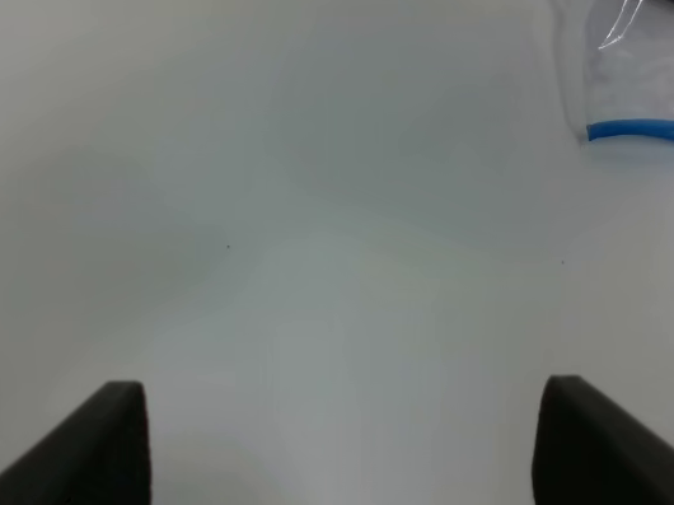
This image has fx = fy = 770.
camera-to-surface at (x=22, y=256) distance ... 40.9 cm
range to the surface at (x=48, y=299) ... 39.8 cm
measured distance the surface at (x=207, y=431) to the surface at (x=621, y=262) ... 24.2 cm
